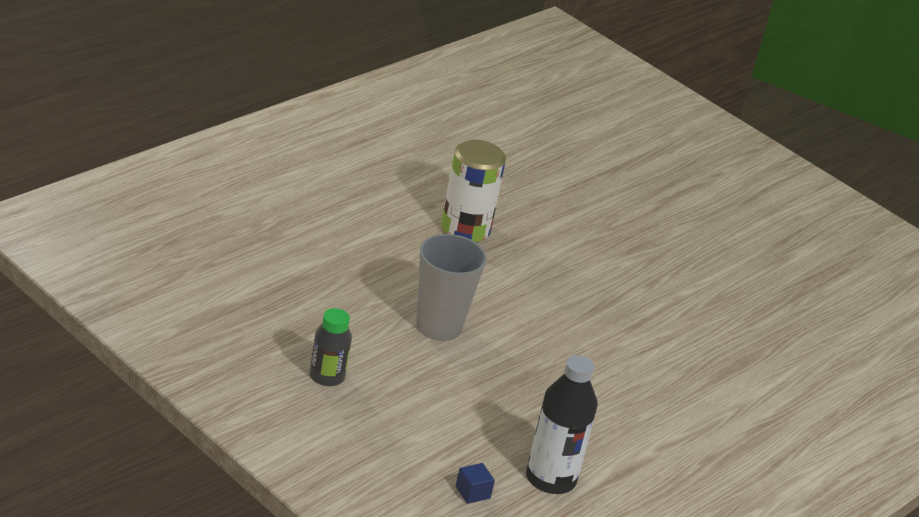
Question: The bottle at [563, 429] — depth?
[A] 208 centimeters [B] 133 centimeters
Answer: A

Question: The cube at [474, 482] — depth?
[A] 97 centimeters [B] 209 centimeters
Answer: B

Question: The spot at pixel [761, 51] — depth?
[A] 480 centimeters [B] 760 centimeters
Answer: A

